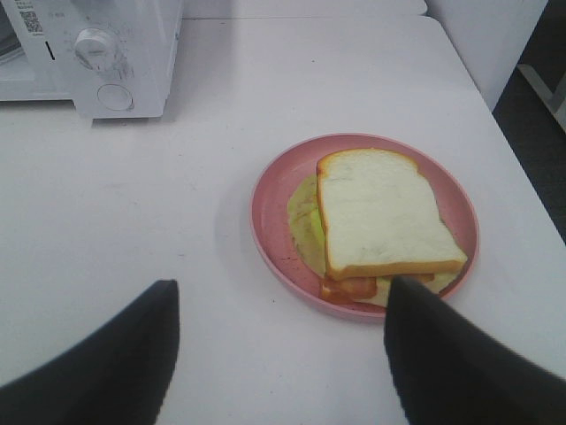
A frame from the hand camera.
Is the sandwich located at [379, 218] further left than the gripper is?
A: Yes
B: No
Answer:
B
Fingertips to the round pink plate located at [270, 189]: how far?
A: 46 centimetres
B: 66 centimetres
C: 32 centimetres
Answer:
C
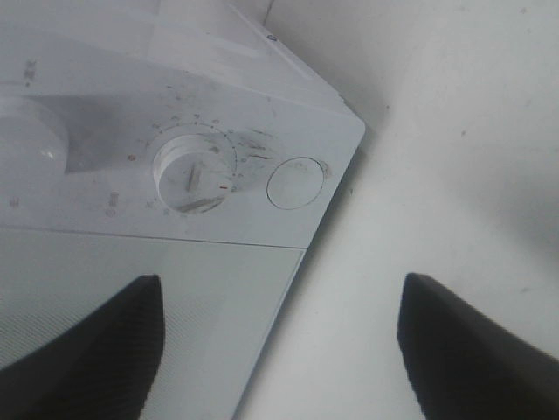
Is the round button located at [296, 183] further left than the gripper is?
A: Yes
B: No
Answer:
B
